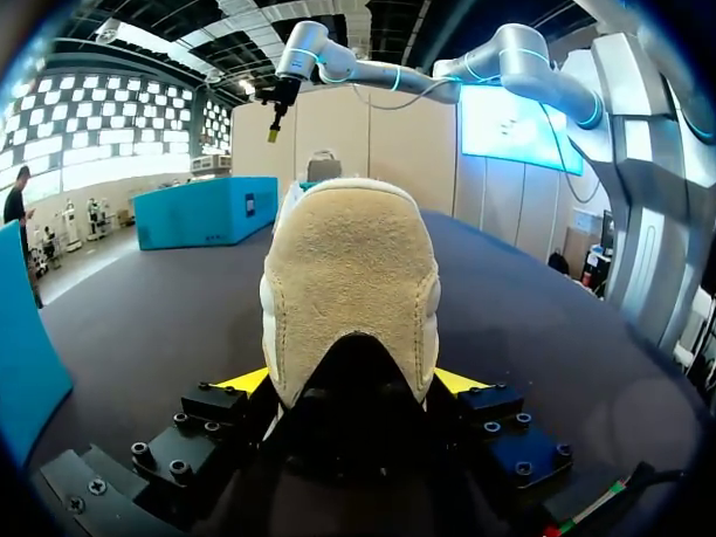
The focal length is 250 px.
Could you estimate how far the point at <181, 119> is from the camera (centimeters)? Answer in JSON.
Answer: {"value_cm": 425.9}
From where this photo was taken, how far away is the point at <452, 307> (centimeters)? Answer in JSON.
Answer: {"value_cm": 24.5}
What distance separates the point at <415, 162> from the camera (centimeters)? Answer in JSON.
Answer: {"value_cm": 207.1}
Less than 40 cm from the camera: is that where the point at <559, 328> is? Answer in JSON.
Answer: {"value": true}
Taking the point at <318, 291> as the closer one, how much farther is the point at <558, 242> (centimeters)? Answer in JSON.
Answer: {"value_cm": 209.2}
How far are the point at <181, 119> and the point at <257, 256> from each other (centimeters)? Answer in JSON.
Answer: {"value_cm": 694.2}
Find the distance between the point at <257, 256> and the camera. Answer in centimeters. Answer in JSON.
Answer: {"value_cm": 39.3}
